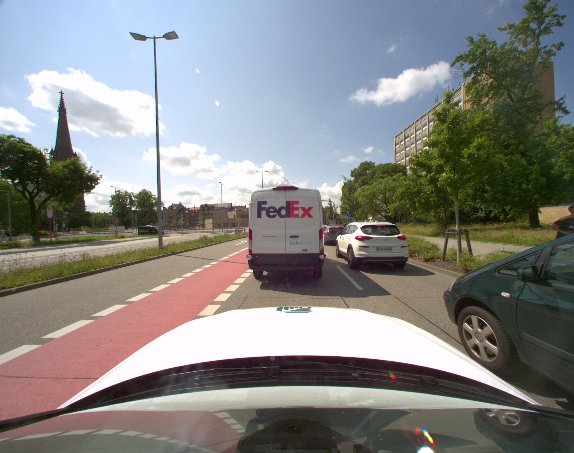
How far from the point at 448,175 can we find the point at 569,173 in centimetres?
1024

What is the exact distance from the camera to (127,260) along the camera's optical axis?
8696 mm

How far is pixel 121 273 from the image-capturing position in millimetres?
7016

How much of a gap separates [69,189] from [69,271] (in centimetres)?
2541

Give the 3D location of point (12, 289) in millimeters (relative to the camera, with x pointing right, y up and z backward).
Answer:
(-6454, -1476, -4980)

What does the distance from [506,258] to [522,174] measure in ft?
57.9

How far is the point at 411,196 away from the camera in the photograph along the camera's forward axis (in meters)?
19.1

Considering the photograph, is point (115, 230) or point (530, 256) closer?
point (530, 256)

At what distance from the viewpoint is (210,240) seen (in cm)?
1791

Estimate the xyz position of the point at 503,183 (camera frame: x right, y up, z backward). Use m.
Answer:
(14.21, 2.74, -14.37)

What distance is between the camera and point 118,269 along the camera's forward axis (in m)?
7.74

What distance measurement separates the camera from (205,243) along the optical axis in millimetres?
16376

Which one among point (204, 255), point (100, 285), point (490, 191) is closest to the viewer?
point (100, 285)

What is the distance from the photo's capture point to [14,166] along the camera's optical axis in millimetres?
21656

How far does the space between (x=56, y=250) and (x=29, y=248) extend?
2.81 meters

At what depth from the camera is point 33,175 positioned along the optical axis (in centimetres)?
2216

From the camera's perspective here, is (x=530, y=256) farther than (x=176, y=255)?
No

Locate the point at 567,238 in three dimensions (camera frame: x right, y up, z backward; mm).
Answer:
(2172, -107, -1689)

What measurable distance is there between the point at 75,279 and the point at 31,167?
28775mm

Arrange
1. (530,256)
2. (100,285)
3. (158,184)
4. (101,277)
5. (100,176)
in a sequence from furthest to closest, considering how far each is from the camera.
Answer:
(100,176) → (158,184) → (101,277) → (100,285) → (530,256)

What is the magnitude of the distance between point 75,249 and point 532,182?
33.1m

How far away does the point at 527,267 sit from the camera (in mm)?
1806

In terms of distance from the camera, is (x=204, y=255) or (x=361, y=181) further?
(x=361, y=181)
